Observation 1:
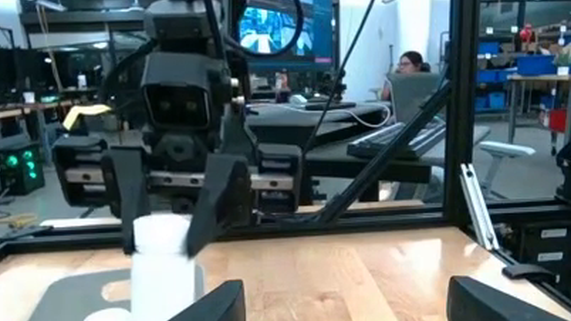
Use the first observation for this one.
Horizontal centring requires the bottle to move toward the right.
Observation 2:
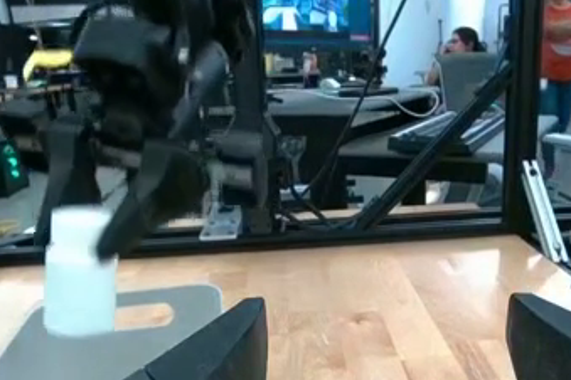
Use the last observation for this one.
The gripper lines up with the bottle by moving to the left.
